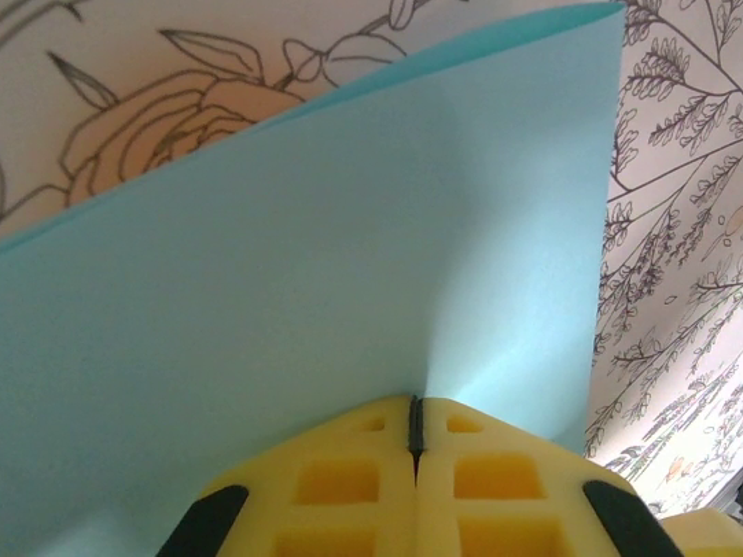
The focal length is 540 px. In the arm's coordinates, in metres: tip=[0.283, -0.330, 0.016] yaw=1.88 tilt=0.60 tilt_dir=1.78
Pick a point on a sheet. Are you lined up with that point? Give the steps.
Sheet: pixel (304, 269)
Where the gripper would land if it went straight down: (409, 418)
Error right in the image ≈ -0.017 m
Error up in the image ≈ 0.040 m
Image right, in the arm's axes = (cos(yaw), sin(yaw)) = (cos(1.88), sin(1.88)) = (-0.304, 0.953)
Image up, in the arm's axes = (-sin(yaw), cos(yaw)) = (-0.953, -0.304)
Move = error right · image right + error up · image up = -0.017 · (-0.304, 0.953) + 0.040 · (-0.953, -0.304) = (-0.033, -0.028) m
New position = tip + move = (0.283, -0.330) + (-0.033, -0.028) = (0.250, -0.358) m
Distance to move = √((-0.033)² + (-0.028)²) = 0.043 m
Lined up (within 0.02 m)? 0.043 ≥ 0.02, so no
